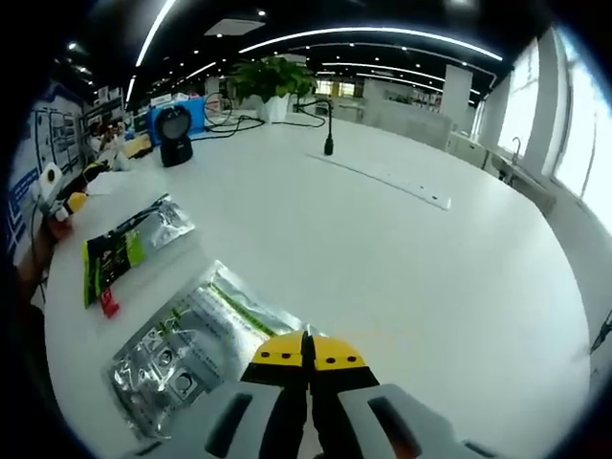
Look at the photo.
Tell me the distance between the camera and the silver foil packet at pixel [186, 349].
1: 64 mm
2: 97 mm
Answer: 2
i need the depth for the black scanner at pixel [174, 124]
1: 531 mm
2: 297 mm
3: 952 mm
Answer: 2
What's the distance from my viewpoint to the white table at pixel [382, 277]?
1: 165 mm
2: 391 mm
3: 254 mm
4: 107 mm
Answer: 1
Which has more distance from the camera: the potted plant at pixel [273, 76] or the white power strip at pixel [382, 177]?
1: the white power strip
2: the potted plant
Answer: 2
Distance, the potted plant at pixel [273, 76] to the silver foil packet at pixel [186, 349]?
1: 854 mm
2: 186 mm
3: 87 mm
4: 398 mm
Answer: 1
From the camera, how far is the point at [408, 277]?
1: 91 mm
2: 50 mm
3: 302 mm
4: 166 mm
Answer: 4
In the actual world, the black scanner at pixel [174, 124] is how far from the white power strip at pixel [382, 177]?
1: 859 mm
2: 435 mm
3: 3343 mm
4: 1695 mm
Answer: 2
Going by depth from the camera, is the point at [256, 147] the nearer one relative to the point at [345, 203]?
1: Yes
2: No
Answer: 2
